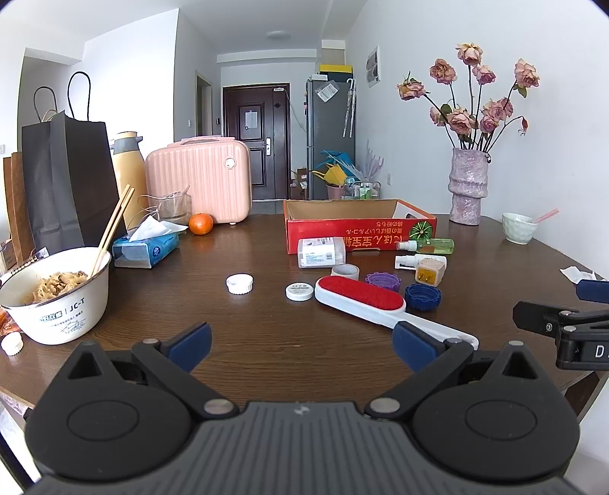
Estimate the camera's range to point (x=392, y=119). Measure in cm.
About 192.4 centimetres
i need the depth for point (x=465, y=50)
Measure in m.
About 0.526 metres
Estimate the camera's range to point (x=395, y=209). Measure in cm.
About 78.1 centimetres
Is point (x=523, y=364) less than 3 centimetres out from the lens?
No
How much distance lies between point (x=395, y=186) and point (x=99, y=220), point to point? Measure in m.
About 1.944 metres
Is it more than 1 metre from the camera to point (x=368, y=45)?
Yes
